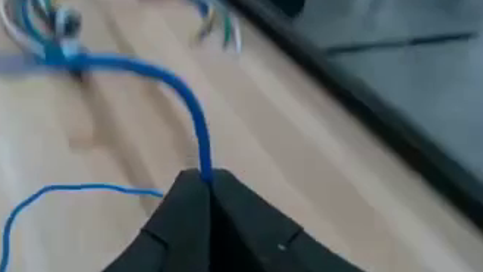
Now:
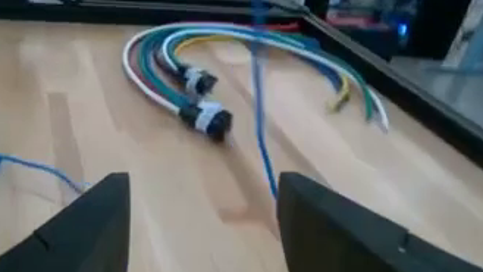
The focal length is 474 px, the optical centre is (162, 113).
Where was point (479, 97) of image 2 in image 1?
[398, 5]
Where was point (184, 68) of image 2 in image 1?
[54, 8]
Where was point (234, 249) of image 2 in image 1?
[77, 171]
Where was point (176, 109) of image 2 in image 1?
[42, 52]
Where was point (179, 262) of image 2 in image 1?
[27, 186]
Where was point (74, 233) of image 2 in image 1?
on the gripper
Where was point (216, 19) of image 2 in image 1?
out of view
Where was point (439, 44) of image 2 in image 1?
out of view
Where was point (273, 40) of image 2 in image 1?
out of view
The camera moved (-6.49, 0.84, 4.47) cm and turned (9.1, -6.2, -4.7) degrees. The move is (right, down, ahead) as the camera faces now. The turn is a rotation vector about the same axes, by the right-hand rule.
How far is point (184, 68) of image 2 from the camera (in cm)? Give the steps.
In image 1: (54, 8)
Lens distortion: small
With the camera's turn undone = (54, 8) rotated by (-9.1, 6.2, 4.7) degrees = (114, 80)
Shift in x = 114 - 184 = -70 px
Pixels from centre = 114 - 162 = -48 px
Depth = (focal length × move right - pixels from centre × move ahead) / shift = (474 × (-6.49) - (-48) × 4.47) / (-70) = (-3076.26 - (-214.56)) / (-70) = -2861.7 / (-70) = 40.9 cm
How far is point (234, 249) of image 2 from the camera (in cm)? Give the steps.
In image 1: (77, 171)
Lens distortion: small
With the camera's turn undone = (77, 171) rotated by (-9.1, 6.2, 4.7) degrees = (120, 243)
Shift in x = 120 - 234 = -114 px
Pixels from centre = 120 - 162 = -42 px
Depth = (focal length × move right - pixels from centre × move ahead) / shift = (474 × (-6.49) - (-42) × 4.47) / (-114) = (-3076.26 - (-187.74)) / (-114) = -2888.52 / (-114) = 25.3 cm
